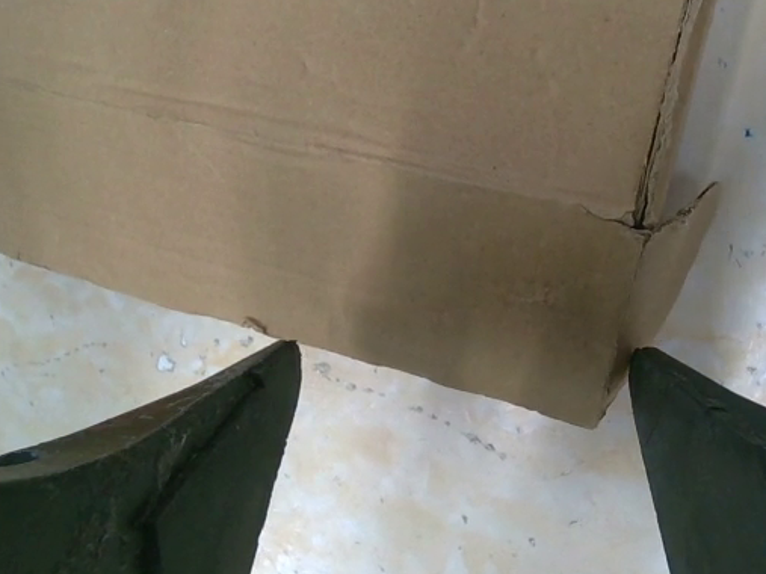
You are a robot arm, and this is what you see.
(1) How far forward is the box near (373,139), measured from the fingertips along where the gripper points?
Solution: Roughly 3.8 cm ahead of the tips.
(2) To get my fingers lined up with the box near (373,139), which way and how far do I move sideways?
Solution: 2.0 cm to the left.
